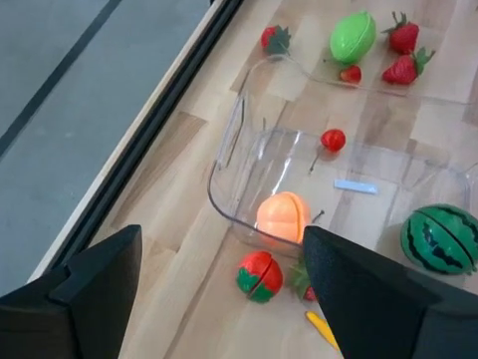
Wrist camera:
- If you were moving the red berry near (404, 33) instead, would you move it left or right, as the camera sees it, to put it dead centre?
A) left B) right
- A
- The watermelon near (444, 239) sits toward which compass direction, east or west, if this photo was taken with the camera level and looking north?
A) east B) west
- A
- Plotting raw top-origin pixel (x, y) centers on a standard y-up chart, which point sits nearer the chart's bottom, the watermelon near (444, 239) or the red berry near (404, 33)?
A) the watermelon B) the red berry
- B
